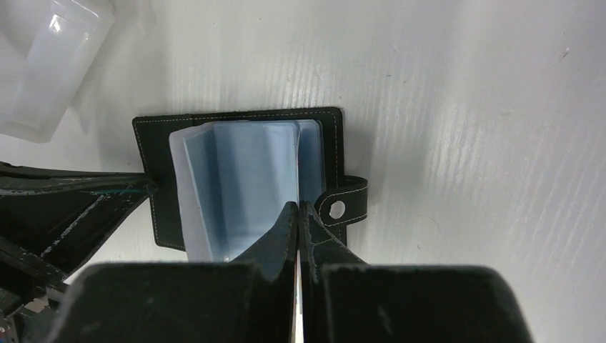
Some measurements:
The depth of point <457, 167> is 6in.
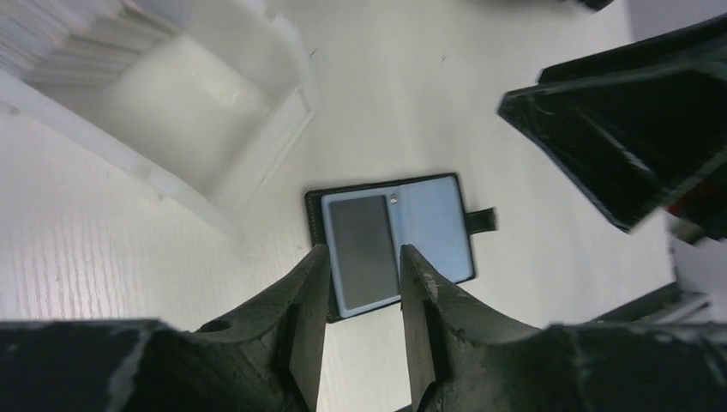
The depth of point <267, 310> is 3in.
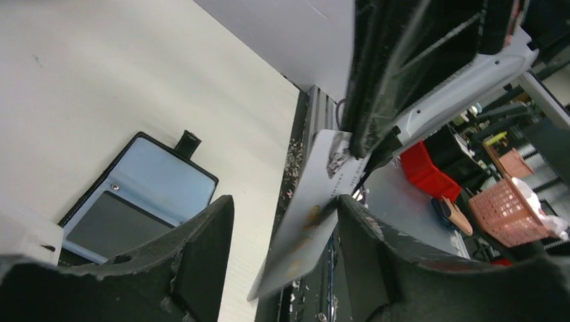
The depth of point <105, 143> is 12in.
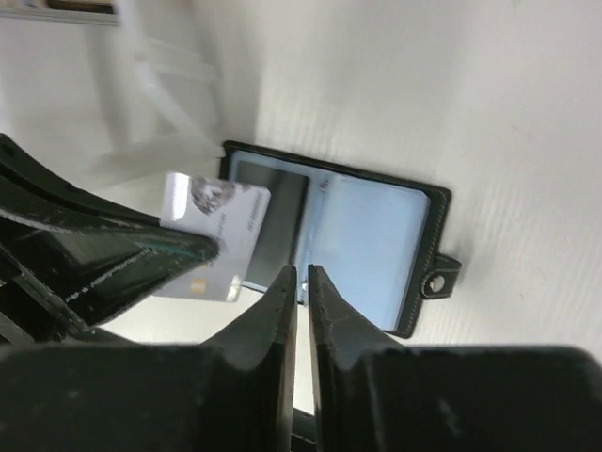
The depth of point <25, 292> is 8in.
